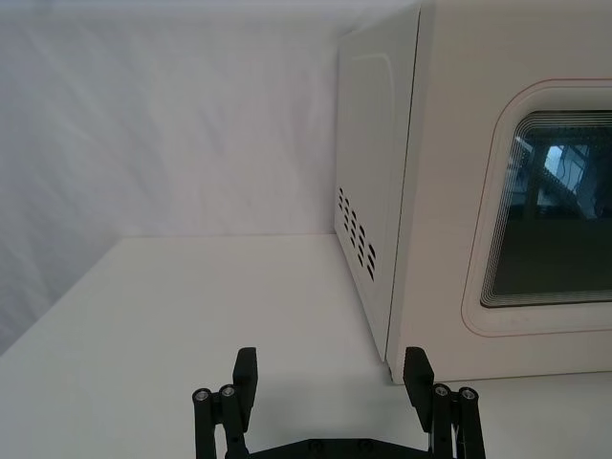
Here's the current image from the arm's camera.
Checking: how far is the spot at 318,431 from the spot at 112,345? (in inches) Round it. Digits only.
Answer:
7
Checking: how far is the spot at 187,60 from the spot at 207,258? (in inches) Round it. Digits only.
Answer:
9
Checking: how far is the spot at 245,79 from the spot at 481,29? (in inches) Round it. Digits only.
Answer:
13
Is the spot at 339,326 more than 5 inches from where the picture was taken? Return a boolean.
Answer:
True
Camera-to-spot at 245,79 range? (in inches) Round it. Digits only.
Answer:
18
